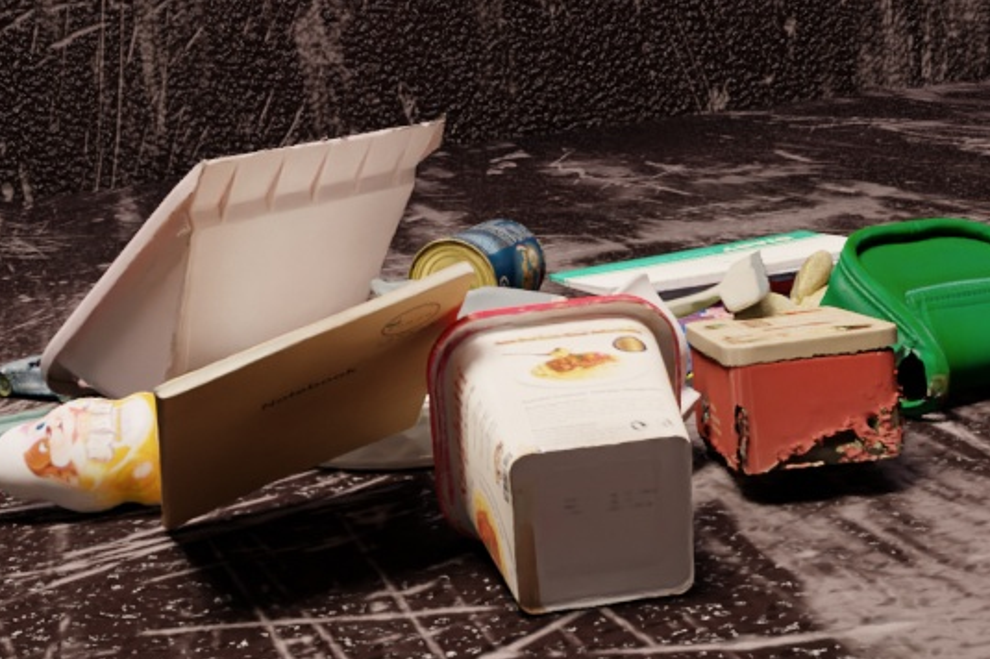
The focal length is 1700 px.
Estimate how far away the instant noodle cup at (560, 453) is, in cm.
74.4
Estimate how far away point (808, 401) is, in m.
0.843
